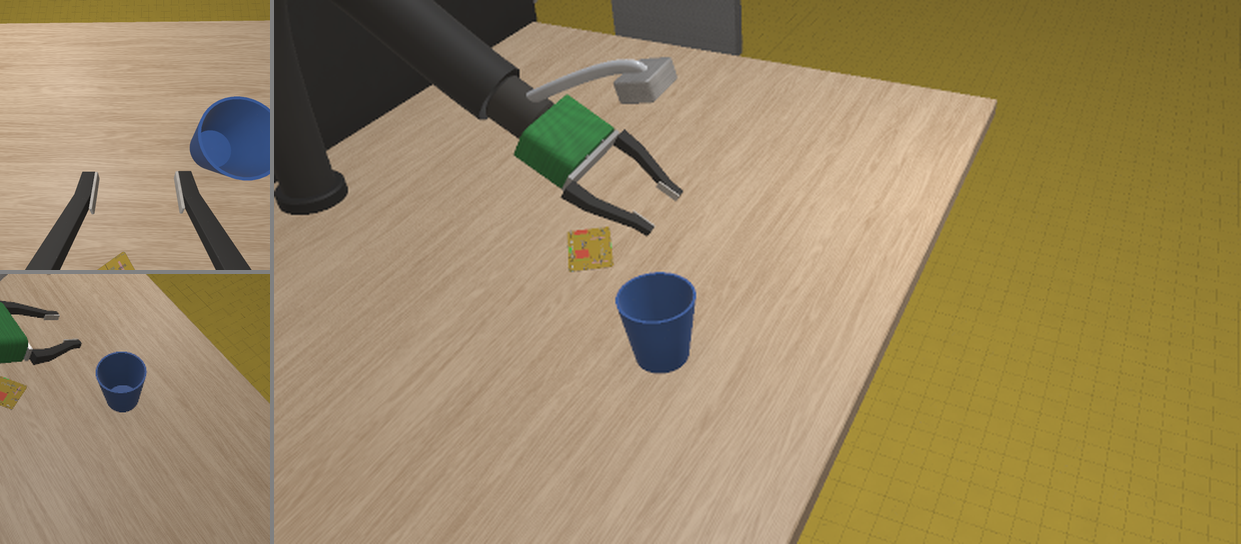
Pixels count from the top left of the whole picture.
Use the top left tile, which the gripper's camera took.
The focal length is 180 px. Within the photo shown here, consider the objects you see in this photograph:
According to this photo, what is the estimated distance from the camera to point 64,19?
3.696ft

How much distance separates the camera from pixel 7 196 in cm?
25.1

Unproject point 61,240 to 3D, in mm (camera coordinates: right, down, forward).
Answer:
(-42, 60, 105)

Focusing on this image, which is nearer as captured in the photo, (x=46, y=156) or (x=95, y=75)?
(x=46, y=156)

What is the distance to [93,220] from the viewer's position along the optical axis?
240mm

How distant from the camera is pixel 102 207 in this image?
0.243 meters

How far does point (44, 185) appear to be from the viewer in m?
0.252

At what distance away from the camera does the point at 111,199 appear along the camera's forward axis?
245 millimetres

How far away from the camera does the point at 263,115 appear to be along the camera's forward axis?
188mm

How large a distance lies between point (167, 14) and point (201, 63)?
103.2 centimetres

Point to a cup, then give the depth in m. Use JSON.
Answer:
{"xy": [234, 139], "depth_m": 0.241}

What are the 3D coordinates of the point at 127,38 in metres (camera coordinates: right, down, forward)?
(-0.013, -0.157, 0.300)

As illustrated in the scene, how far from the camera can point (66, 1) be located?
3.797 feet

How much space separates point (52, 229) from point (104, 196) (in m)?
0.139

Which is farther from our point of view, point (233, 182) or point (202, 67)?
point (202, 67)

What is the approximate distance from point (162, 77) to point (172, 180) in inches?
6.03

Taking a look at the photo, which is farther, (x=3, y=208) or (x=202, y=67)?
(x=202, y=67)

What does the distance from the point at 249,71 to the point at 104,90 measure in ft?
0.724
